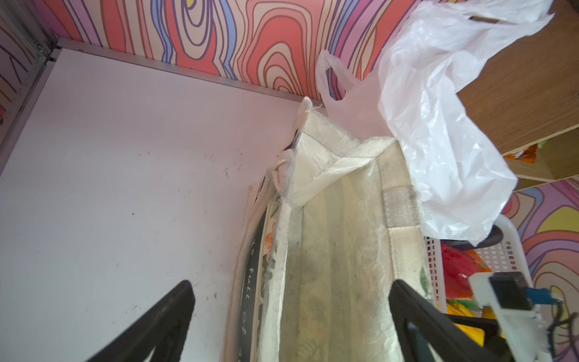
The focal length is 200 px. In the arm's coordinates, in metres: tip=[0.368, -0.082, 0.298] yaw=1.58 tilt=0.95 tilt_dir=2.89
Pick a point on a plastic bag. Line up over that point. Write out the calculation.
Plastic bag: at (439, 52)
Where the gripper would land: (261, 289)
Gap right in the picture ≈ 0.149 m
Gap up in the picture ≈ 0.196 m
Picture right, in the arm's axes = (cos(yaw), sin(yaw)) = (cos(1.58), sin(1.58)) = (-0.009, 1.000)
Picture up, in the arm's axes = (-sin(yaw), cos(yaw)) = (-1.000, -0.009)
Move = gap right · picture right + gap up · picture up = 0.149 · (-0.009, 1.000) + 0.196 · (-1.000, -0.009) = (-0.197, 0.147) m
New position = tip + move = (0.368, -0.082) + (-0.197, 0.147) = (0.171, 0.065) m
Length of the move = √((-0.197)² + 0.147²) = 0.246 m
Lined up before the move (within 0.02 m)? 0.246 ≥ 0.02, so no
